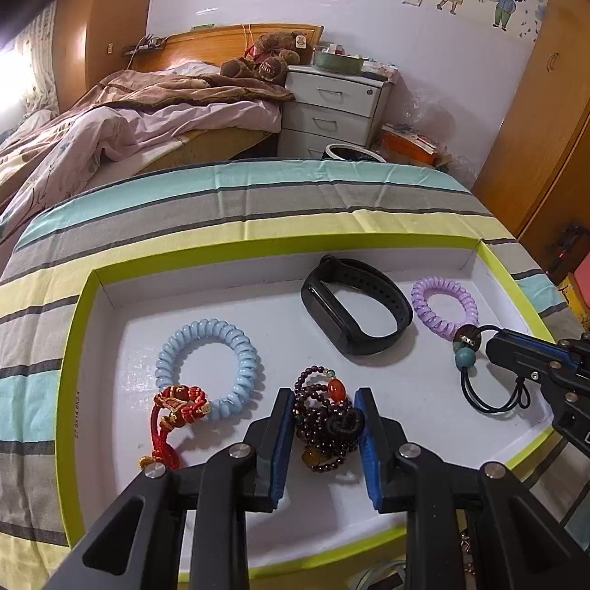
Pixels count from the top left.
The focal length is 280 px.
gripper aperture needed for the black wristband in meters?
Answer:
0.06 m
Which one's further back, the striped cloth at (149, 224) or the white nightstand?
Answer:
The white nightstand
